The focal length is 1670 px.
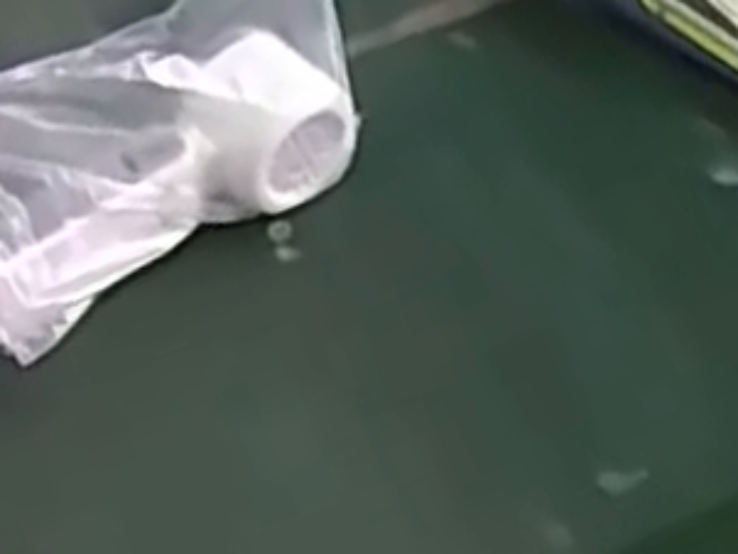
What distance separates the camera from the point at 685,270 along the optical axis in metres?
0.653

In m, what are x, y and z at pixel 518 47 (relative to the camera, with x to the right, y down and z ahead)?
(0.064, -0.099, 0.733)

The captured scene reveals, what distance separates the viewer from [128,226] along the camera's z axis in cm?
60.8

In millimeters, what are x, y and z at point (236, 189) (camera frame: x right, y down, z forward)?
(-50, -33, 638)

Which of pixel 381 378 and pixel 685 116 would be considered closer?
pixel 381 378

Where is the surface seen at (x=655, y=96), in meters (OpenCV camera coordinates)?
(0.116, -0.075, 0.704)

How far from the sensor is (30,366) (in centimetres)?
60.2

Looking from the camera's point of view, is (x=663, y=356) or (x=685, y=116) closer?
(x=663, y=356)

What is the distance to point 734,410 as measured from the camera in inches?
24.15

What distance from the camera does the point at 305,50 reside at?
2.137 feet

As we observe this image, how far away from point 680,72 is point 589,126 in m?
0.047

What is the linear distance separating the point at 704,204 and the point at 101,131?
0.781 feet

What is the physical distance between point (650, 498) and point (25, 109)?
254 mm

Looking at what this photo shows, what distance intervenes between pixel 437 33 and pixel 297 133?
13.6cm

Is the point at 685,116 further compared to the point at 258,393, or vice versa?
the point at 685,116

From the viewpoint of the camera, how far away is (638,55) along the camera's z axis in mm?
719

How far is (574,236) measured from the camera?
663 mm

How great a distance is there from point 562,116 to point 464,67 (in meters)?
0.050

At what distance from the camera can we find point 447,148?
69.3cm

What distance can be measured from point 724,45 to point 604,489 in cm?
21.8

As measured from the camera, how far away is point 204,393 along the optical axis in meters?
0.611
